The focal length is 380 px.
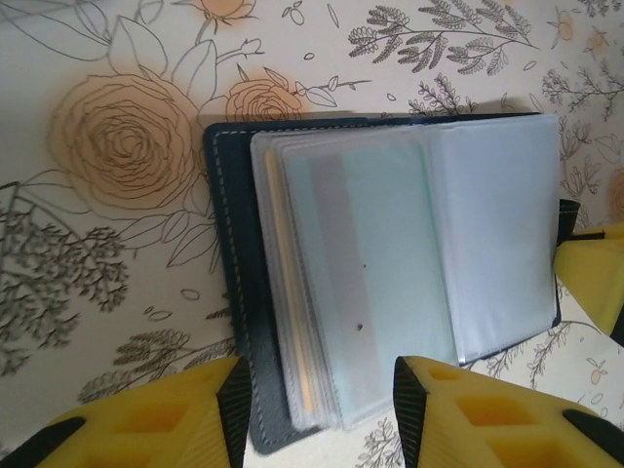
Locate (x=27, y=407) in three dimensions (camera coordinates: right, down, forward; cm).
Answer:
(-7.3, 4.4, 9.6)

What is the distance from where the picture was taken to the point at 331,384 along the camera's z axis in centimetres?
12.4

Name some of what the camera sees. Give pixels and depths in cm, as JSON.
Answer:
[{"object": "teal card", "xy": [375, 283], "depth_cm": 13.0}, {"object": "sleeves", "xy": [497, 224], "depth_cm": 15.6}]

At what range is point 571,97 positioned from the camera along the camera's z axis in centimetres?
19.8

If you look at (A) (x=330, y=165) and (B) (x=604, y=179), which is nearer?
(A) (x=330, y=165)

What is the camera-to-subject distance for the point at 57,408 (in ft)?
0.323

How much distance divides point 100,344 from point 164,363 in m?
0.018

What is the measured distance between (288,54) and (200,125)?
0.130 ft

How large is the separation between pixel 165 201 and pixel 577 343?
21.5cm

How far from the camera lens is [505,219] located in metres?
0.157

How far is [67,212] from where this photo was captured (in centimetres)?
10.0

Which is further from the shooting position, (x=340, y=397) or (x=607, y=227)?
(x=607, y=227)

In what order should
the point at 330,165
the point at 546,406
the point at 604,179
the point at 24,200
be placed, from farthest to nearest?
the point at 604,179
the point at 330,165
the point at 24,200
the point at 546,406

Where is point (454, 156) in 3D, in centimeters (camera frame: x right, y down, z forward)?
(5.4, -3.0, 14.7)

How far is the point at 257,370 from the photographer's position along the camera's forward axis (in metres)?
0.118

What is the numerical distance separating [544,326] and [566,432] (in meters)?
0.137

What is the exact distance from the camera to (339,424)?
129mm

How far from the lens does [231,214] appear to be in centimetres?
11.4
